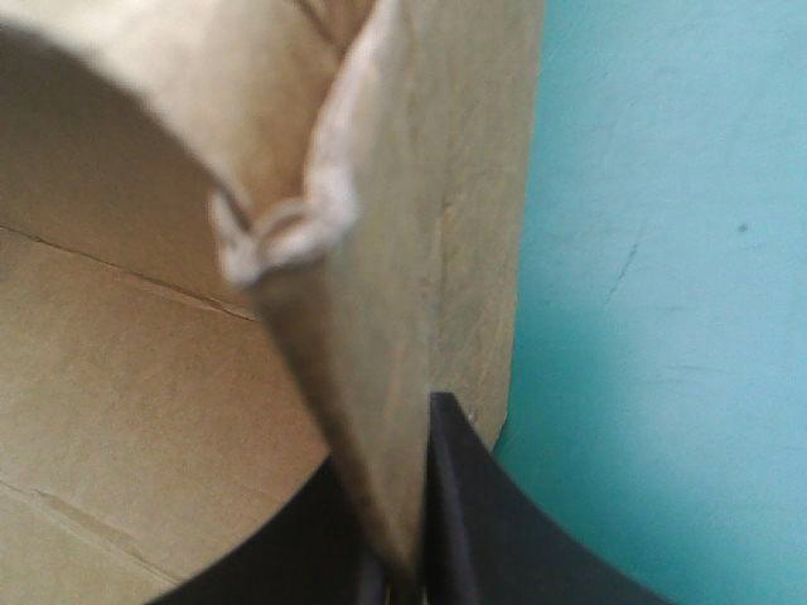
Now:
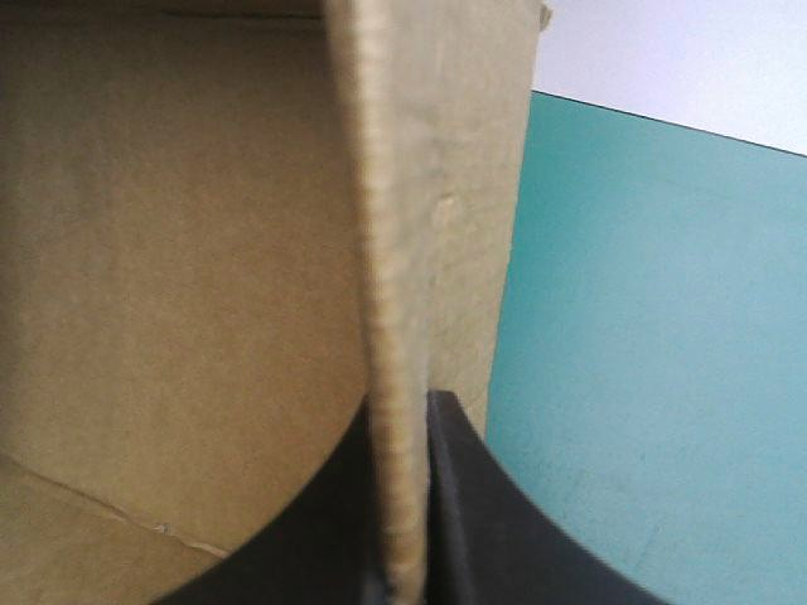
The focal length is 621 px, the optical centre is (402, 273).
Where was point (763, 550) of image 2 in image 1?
out of view
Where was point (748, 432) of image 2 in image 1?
out of view
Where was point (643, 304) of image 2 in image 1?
out of view
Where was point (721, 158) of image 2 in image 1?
out of view
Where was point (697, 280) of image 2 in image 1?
out of view
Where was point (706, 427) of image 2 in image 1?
out of view
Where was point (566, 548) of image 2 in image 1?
on the gripper
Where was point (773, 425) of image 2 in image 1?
out of view
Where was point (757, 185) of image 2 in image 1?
out of view
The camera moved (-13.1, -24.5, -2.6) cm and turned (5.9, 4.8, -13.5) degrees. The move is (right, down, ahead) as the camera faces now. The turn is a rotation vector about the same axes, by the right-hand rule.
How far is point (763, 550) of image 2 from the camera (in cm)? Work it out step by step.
Same point in image 1: out of view, so can't triangulate
Depth by eye: about 33.7 cm
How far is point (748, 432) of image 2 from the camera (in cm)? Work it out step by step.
Same point in image 1: out of view, so can't triangulate
Depth by eye: about 36.7 cm
